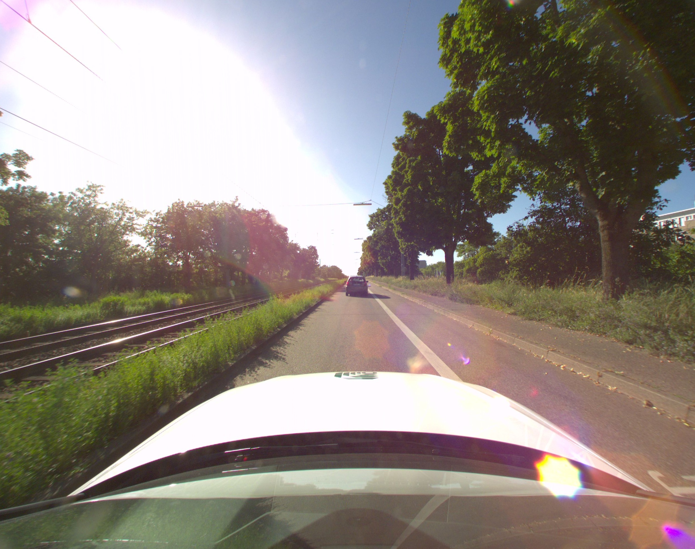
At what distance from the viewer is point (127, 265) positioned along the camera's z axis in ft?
91.4

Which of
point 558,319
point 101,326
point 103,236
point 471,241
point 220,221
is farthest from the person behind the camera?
point 220,221

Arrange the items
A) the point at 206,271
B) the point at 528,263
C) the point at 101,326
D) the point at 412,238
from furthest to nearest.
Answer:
1. the point at 206,271
2. the point at 412,238
3. the point at 528,263
4. the point at 101,326

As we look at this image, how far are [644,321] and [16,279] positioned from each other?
3275 centimetres

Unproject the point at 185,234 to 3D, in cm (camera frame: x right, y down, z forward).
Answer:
(-2126, -484, 3306)

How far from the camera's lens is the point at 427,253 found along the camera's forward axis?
29854 millimetres

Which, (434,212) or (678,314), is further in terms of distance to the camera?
(434,212)

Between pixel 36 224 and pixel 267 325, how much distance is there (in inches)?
985

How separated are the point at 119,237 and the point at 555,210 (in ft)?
116

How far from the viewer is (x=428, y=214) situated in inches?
624

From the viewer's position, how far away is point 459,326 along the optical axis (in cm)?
772

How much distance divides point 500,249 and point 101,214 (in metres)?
62.0

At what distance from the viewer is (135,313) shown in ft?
37.8

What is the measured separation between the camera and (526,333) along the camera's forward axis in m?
6.07

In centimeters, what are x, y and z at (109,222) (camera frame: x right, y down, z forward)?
(-2201, -454, 2360)

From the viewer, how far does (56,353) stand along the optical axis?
5595 millimetres

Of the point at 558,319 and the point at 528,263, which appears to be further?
the point at 528,263

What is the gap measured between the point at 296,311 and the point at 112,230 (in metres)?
23.2

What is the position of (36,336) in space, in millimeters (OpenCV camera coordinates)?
(-8702, 1732, 7172)

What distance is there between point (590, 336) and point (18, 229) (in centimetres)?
3419

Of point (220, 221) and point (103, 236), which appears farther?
point (220, 221)

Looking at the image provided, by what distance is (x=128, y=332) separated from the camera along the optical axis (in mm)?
7972

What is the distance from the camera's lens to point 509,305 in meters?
9.23
